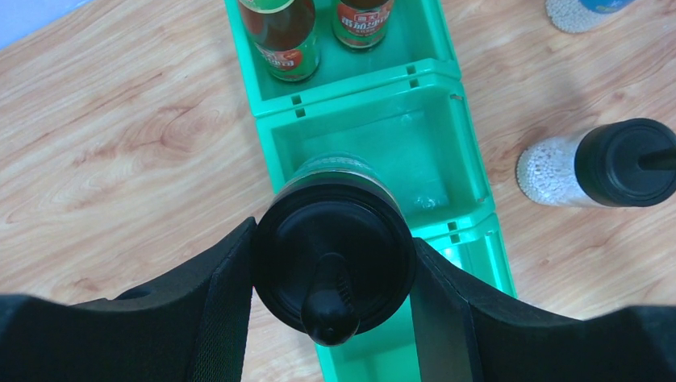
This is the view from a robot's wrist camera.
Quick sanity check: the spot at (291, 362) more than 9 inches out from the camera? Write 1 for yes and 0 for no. 1
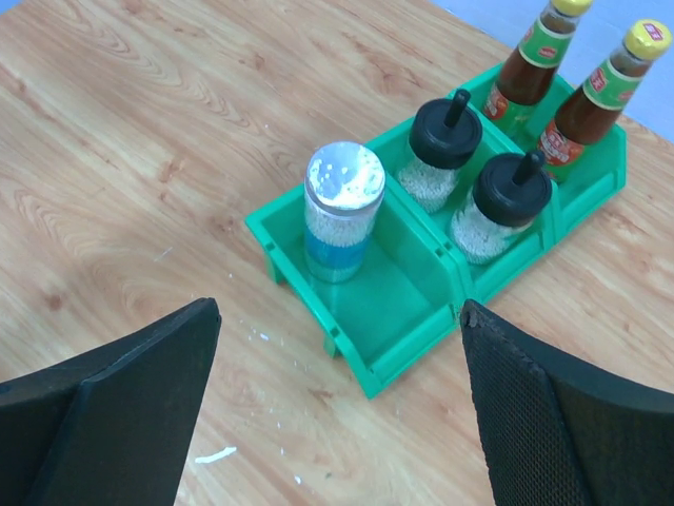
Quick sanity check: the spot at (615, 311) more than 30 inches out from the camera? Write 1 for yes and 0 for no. 0
